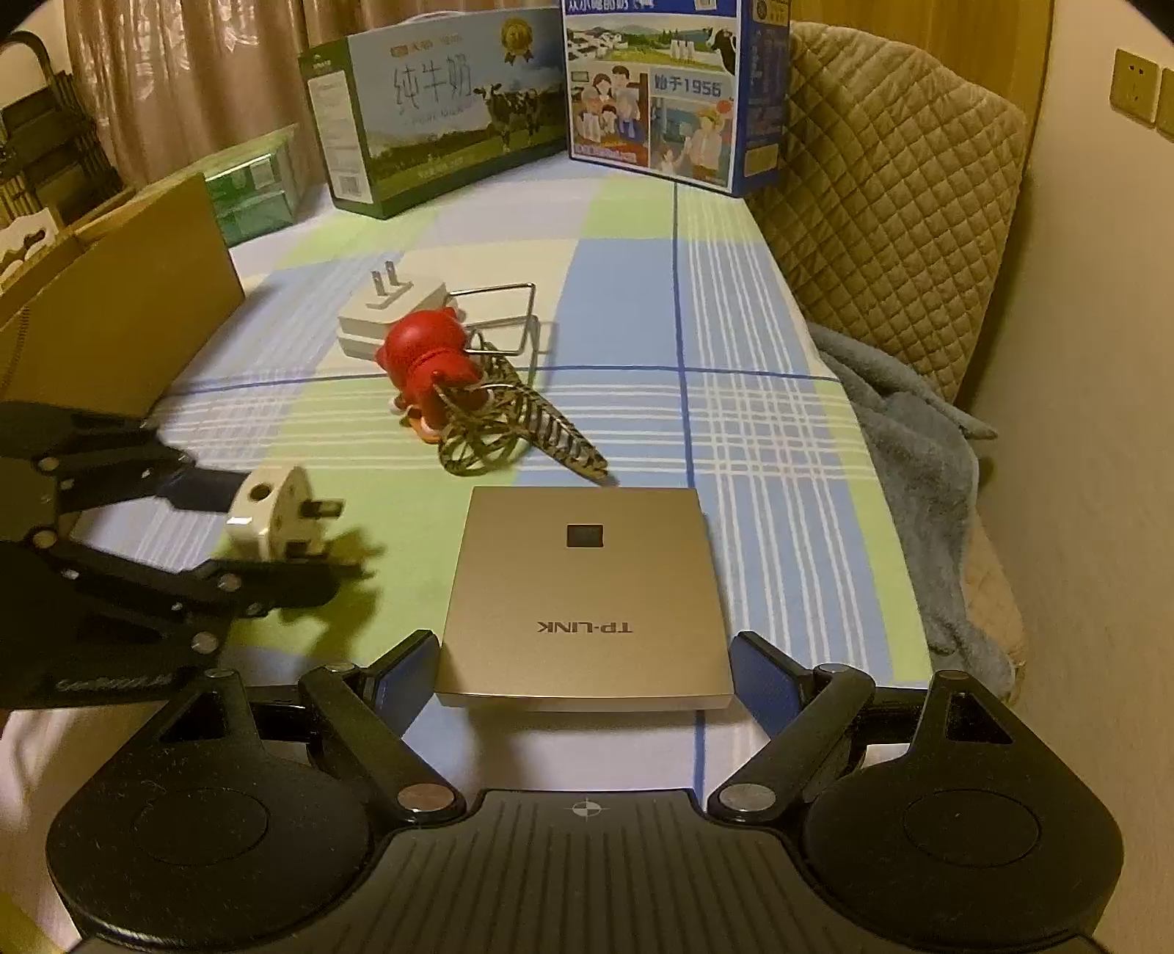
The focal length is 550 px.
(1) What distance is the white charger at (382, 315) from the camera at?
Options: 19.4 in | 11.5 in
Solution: 11.5 in
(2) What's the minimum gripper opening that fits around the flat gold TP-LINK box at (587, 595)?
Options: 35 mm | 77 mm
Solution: 77 mm
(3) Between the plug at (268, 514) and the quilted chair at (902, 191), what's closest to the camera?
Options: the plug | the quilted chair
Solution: the plug
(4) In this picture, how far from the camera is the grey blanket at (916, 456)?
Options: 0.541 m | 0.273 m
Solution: 0.541 m
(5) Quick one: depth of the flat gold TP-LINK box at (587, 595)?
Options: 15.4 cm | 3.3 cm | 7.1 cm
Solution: 15.4 cm
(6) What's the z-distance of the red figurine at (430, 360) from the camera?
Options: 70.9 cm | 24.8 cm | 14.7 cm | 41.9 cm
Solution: 24.8 cm
